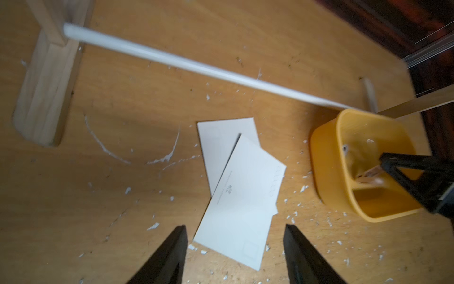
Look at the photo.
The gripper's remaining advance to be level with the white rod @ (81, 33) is 14 centimeters.
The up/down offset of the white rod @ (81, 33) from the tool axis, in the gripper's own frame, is 11 centimeters up.
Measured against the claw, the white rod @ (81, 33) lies left.
